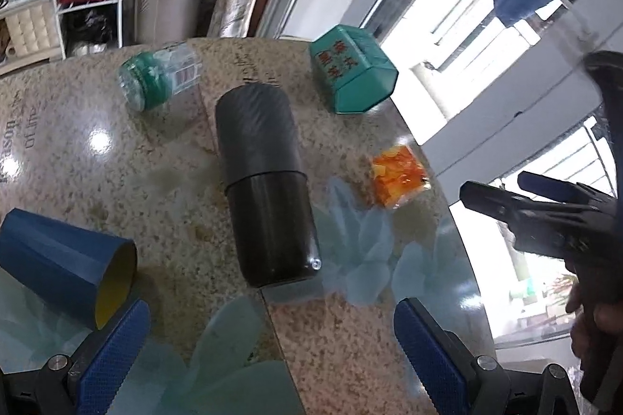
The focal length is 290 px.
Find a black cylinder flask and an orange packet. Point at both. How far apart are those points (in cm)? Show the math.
Black cylinder flask: pixel (266, 181), depth ≈ 22.3 cm
Orange packet: pixel (400, 176), depth ≈ 29.9 cm
Offset across the image ≈ 14.4 cm
Depth offset = 29.9 - 22.3 = 7.6 cm
Distance = √(offset across the image² + depth offset²) = √(14.4² + 7.6²) = 16.3 cm
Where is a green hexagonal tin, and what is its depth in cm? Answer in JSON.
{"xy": [352, 69], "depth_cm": 30.8}
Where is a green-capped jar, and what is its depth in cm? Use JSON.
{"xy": [159, 74], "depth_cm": 24.4}
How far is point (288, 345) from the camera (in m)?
0.248
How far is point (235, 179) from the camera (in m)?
0.230
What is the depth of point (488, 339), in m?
0.331
